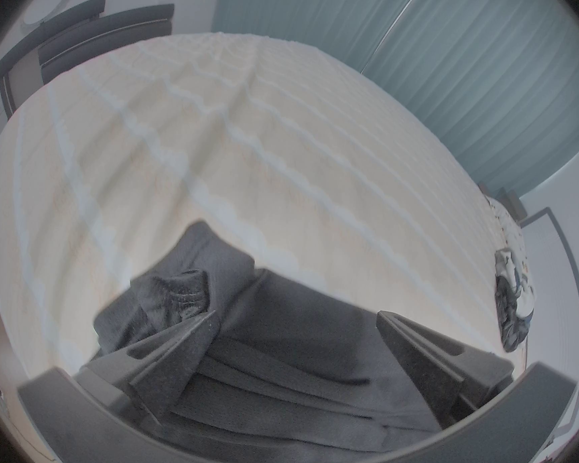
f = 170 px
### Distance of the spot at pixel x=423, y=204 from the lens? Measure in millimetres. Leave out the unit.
249

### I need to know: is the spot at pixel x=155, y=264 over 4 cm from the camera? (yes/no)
yes

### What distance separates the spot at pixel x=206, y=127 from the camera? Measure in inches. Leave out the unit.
6.0

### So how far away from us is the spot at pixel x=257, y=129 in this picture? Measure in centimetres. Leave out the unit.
17.8

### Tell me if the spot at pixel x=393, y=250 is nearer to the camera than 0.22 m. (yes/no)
yes

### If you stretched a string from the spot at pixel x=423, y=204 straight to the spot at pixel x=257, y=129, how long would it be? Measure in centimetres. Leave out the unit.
28.3

